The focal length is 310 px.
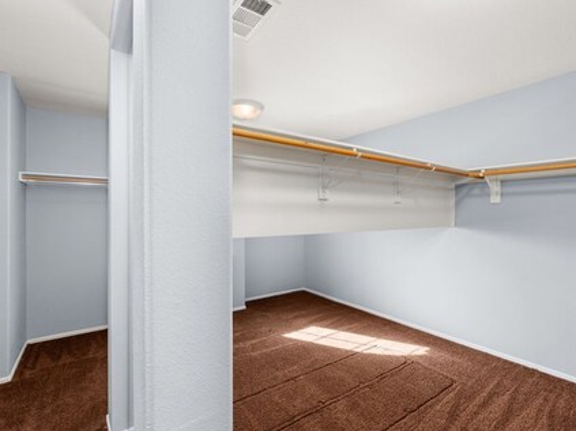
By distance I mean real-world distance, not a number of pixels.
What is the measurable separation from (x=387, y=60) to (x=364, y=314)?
3078mm

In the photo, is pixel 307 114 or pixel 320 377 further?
pixel 307 114

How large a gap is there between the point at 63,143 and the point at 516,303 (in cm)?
497

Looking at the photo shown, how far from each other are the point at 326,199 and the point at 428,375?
172 centimetres

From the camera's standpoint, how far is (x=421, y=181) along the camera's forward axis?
2.80 m

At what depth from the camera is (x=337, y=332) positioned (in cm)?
348

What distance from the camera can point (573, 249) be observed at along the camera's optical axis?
224 cm

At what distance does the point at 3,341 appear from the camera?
8.92 feet

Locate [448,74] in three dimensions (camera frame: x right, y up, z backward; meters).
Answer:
(1.36, 1.19, -2.45)

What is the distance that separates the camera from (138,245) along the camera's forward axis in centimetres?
77

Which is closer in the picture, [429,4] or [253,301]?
[429,4]

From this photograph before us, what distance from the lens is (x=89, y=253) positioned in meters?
3.78

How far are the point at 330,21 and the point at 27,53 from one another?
7.20 feet

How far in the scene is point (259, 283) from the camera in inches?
201

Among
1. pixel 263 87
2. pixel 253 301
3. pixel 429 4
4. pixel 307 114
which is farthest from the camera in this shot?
pixel 253 301

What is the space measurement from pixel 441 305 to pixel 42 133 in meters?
4.74

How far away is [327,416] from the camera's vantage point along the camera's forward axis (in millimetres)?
2018

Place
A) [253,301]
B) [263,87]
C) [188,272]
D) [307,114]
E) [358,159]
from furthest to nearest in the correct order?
[253,301] → [307,114] → [263,87] → [358,159] → [188,272]

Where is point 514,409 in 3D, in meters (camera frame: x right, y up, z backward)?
(1.58, -1.35, -1.96)

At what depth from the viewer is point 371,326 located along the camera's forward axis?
3576 millimetres

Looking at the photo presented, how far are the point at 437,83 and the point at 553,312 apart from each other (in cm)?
220

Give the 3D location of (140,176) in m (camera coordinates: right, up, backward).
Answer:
(-0.33, 0.09, -0.74)

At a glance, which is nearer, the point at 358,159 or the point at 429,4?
the point at 429,4
